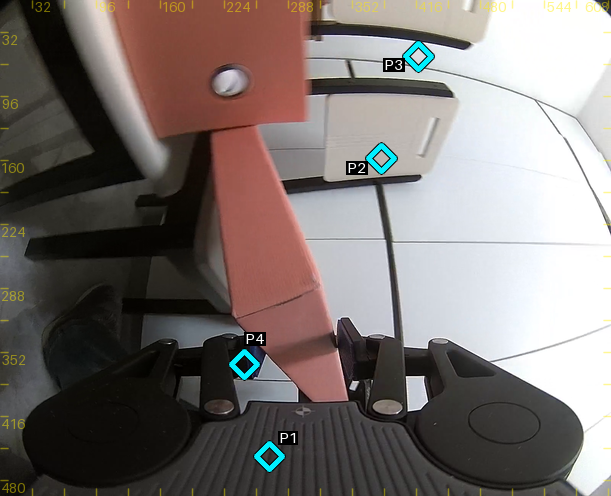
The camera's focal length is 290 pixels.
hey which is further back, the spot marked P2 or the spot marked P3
the spot marked P3
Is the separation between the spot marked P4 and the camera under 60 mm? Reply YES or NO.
NO
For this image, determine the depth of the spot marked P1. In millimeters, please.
46 mm
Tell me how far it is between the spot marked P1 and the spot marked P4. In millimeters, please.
58 mm
